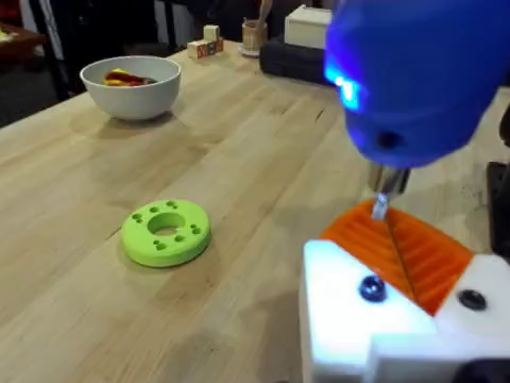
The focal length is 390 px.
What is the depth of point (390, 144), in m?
0.10
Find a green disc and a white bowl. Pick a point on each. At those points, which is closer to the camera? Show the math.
Green disc: pixel (165, 229), depth ≈ 41.8 cm
White bowl: pixel (132, 102), depth ≈ 57.6 cm
Compare the depths: 41.8 < 57.6
Closer to the camera: green disc
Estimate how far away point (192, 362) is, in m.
0.30
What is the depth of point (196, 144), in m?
0.58
